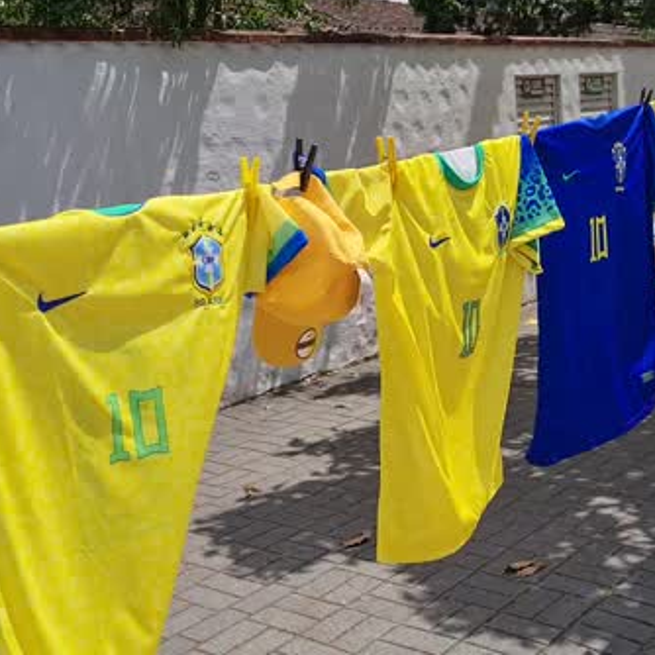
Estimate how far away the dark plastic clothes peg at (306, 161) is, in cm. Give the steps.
Edge pixels: (304, 140), (298, 190)
Physical span ≈ 13.3 cm
Span in pixels = √((304 - 298)² + (190 - 140)²) = 50 px
Focal length ≈ 1080 px
Depth = focal length · physical span / span in pixels = 1080 · 13.3 / 50 = 287.3 cm
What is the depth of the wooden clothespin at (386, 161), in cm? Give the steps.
Edge pixels: (384, 136), (394, 187)
Physical span ≈ 15.0 cm
Span in pixels = √((394 - 384)² + (187 - 136)²) = 52 px
Depth = focal length · physical span / span in pixels = 1080 · 15.0 / 52 = 311.5 cm
